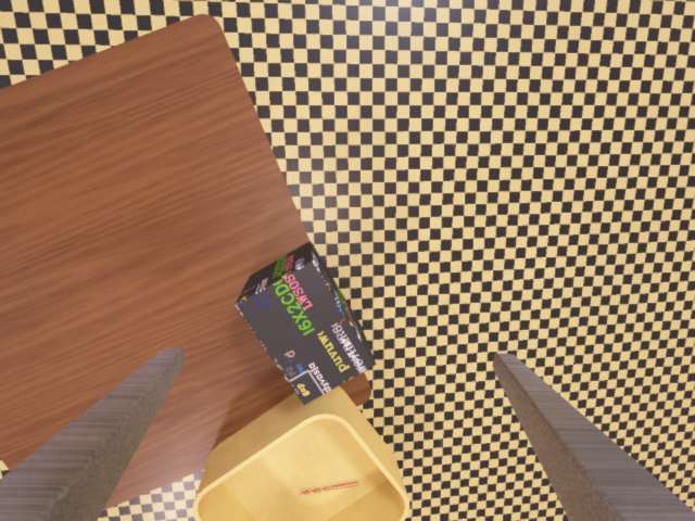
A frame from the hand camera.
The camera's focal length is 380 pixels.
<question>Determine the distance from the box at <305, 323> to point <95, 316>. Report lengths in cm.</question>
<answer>roughly 17.5 centimetres</answer>
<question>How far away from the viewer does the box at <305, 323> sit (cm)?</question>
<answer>roughly 24.0 centimetres</answer>
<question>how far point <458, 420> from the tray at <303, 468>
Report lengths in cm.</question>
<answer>roughly 14.6 centimetres</answer>
